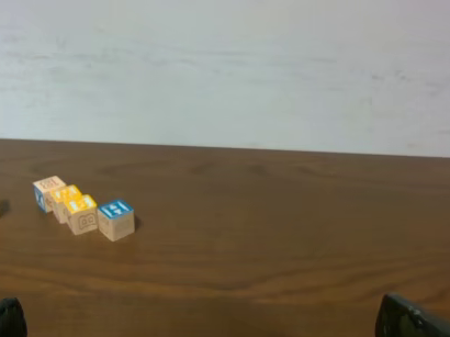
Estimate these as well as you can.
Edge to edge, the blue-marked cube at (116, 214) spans 3.7 centimetres.
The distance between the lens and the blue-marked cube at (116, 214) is 37.5 centimetres.
